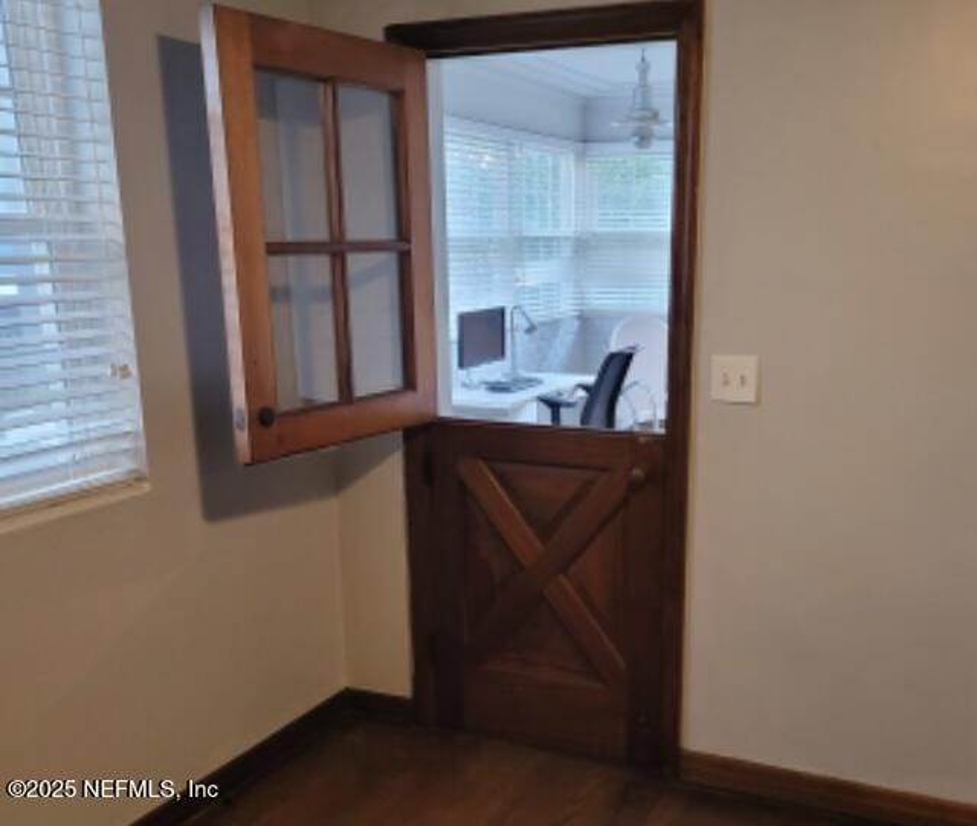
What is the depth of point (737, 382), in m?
2.197
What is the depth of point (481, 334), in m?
4.359
